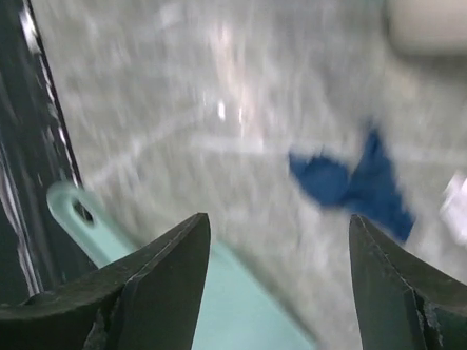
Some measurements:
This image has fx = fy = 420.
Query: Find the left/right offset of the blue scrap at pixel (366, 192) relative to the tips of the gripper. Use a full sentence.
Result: The lateral move that lines the hand up with the blue scrap at pixel (366, 192) is 55 millimetres to the right.
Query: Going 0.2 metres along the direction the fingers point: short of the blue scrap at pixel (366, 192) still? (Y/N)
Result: N
